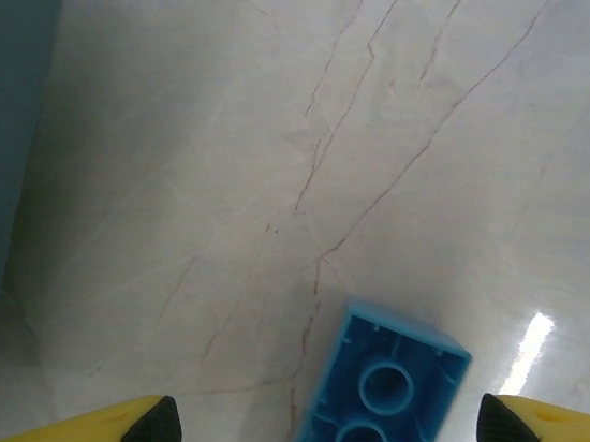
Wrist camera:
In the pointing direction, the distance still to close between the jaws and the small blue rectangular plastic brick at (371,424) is 0.2 inches.
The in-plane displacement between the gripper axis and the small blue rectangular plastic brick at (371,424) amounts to 0.4 inches right and 0.3 inches down.
